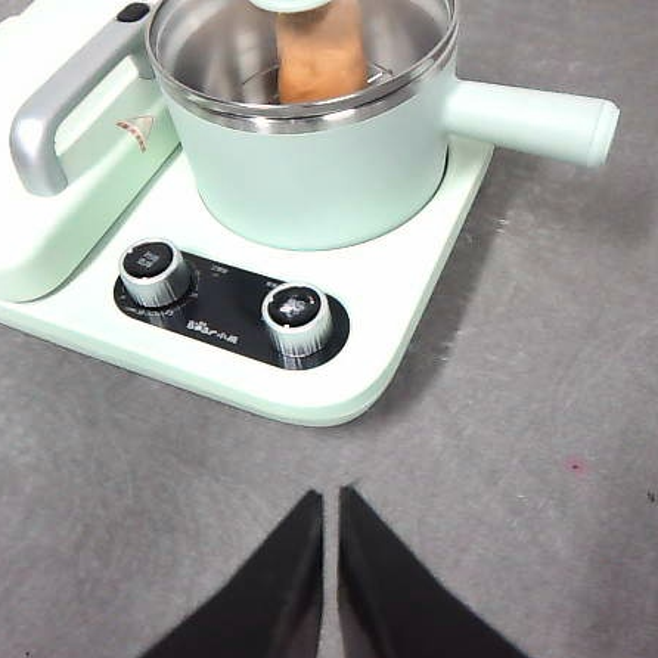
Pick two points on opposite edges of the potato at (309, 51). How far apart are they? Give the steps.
True size ≈ 4.1 cm
Opposite edges: (280, 55), (361, 46)
Size in pixels = √((361 − 280)² + (55 − 46)²) = 81 px
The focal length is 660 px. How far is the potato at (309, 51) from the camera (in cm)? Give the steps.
Depth = focal length × true size / size in pixels = 660 × 4.1 / 81 = 33.4 cm
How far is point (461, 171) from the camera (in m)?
0.394
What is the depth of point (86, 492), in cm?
36.2
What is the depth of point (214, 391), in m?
0.339
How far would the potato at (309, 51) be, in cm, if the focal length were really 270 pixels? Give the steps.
Depth = focal length × true size / size in pixels = 270 × 4.1 / 81 = 13.7 cm
